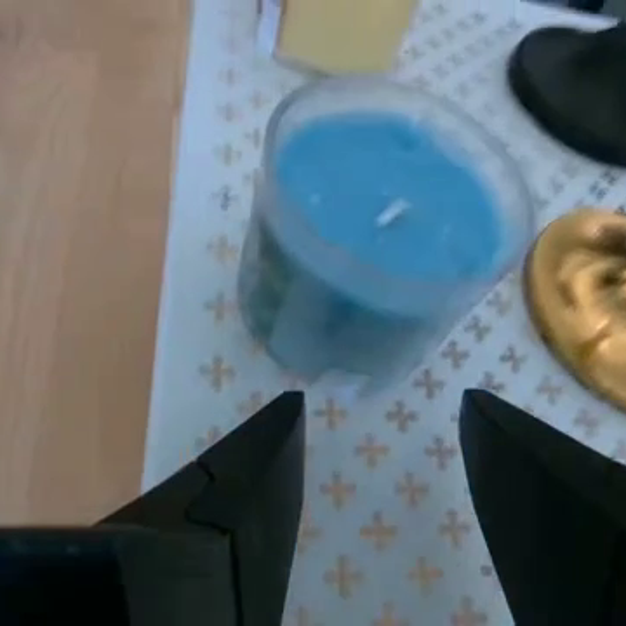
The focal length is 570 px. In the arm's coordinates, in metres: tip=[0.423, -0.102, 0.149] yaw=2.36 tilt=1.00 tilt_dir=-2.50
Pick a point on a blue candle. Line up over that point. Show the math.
Blue candle: pixel (378, 235)
Going straight down, the gripper lands at: (364, 436)
Gap right in the image ≈ -0.008 m (measured in the arm's xy plane; from this camera angle, the point appears right of the landing spot)
Gap up in the image ≈ 0.021 m
Image right, in the arm's axes = (cos(yaw), sin(yaw)) = (cos(2.36), sin(2.36)) = (-0.710, 0.704)
Image up, in the arm's axes = (-sin(yaw), cos(yaw)) = (-0.704, -0.710)
Move = gap right · image right + gap up · image up = -0.008 · (-0.710, 0.704) + 0.021 · (-0.704, -0.710) = (-0.009, -0.021) m
Target = tip + move = (0.423, -0.102) + (-0.009, -0.021) = (0.414, -0.123) m
Length of the move = √((-0.009)² + (-0.021)²) = 0.023 m
Already lined up (within 0.02 m)? 0.023 ≥ 0.02, so no
